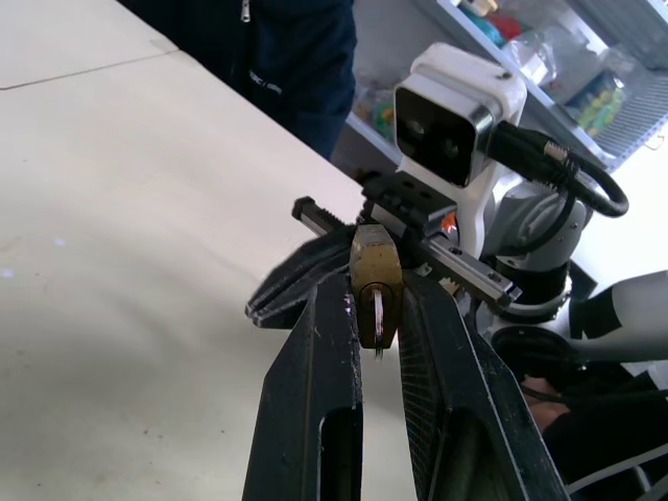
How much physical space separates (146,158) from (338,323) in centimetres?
29.8

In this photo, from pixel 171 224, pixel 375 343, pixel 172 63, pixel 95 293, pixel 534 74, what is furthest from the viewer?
pixel 534 74

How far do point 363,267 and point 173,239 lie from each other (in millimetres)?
213

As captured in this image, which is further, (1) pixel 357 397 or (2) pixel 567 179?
(2) pixel 567 179

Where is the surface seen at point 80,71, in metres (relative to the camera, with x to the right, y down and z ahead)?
(-0.214, -0.153, 0.344)

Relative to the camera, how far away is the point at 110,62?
1.286ft

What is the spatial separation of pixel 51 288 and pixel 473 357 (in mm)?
201

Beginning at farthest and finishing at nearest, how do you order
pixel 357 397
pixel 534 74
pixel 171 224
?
pixel 534 74, pixel 171 224, pixel 357 397

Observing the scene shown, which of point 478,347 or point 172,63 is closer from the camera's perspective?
point 478,347

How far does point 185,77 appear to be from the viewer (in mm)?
499

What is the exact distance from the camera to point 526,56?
125.3cm

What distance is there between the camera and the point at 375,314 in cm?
9.3

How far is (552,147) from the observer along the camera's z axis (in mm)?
152

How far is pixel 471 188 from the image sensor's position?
0.560ft

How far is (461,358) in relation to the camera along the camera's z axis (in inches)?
2.60

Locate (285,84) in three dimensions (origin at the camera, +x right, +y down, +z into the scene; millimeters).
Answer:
(-84, -288, 704)

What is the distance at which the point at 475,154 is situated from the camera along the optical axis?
0.148 metres

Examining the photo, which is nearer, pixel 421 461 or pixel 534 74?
pixel 421 461

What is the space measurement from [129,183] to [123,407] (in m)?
0.167

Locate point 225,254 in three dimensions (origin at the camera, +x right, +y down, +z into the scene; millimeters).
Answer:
(-79, 2, 301)

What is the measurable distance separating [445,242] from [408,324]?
95 millimetres

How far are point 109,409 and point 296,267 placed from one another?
0.334 ft

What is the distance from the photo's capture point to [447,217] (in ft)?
0.576
